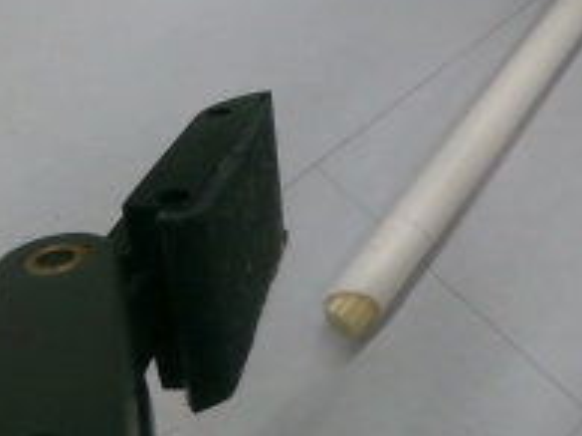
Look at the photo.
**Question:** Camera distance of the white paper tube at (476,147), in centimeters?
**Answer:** 16.4 centimeters

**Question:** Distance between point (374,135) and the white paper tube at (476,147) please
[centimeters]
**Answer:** 2.9 centimeters

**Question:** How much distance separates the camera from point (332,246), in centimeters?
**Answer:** 16.4 centimeters

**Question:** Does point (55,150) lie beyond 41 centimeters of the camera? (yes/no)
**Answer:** No

